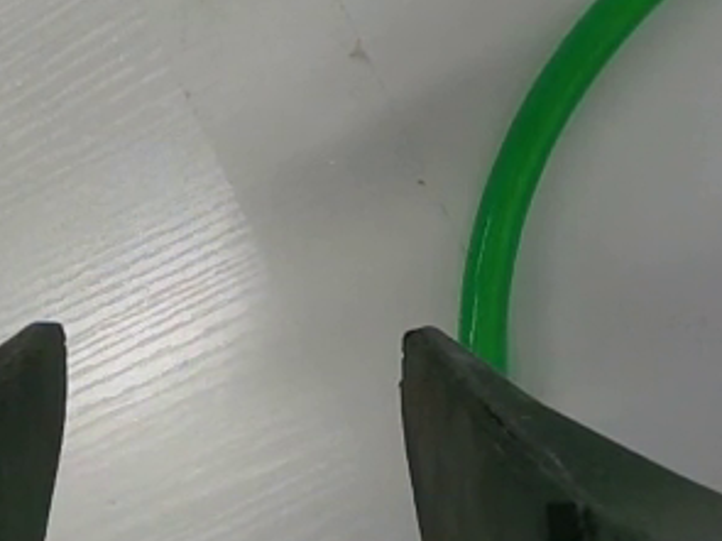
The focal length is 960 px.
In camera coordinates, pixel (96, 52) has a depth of 25.4 cm.
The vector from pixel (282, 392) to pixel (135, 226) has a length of 6.1 cm.
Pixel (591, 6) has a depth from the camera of 25.1 cm.
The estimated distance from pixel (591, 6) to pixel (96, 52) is 13.1 cm.
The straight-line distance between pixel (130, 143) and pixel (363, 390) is 9.3 cm.
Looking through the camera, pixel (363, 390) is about 26.5 cm away.
